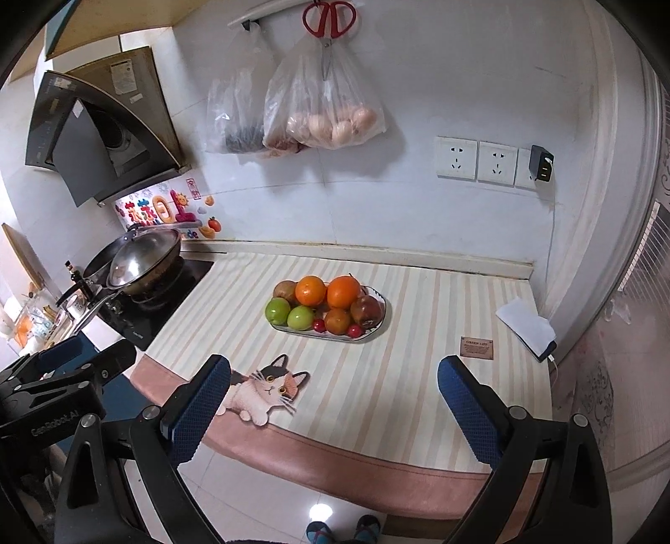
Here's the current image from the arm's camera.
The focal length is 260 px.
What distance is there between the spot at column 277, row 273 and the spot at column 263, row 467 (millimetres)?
around 535 millimetres
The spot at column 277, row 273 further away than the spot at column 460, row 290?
yes
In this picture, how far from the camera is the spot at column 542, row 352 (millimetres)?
around 403 millimetres
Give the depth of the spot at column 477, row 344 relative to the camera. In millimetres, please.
around 476 millimetres
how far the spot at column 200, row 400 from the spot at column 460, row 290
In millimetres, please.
around 627 millimetres
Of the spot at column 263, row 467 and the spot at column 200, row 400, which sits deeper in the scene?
the spot at column 263, row 467
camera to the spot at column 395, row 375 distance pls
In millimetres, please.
around 465 millimetres
